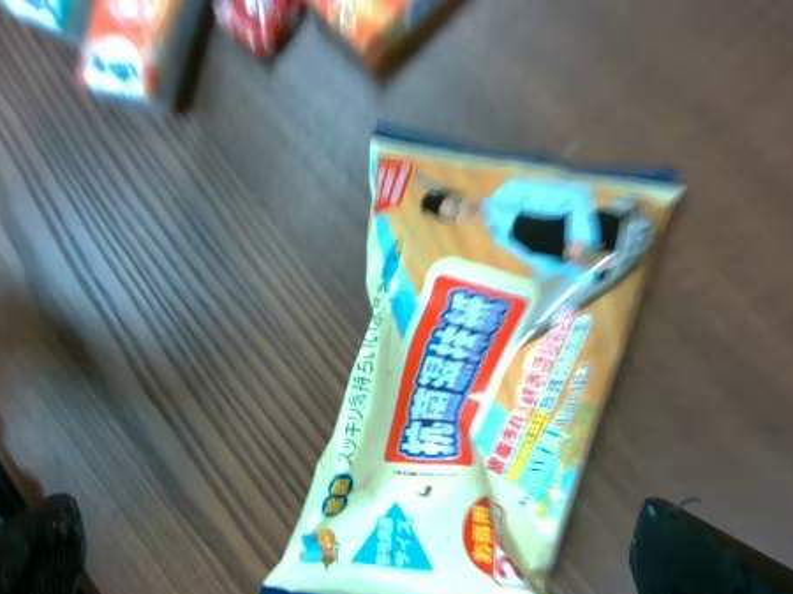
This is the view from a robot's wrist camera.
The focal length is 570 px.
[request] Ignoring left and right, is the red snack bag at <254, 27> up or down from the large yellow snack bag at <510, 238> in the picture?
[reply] up
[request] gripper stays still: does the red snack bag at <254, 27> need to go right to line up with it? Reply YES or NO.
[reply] YES
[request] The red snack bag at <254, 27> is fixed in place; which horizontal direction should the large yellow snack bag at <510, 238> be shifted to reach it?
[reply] left
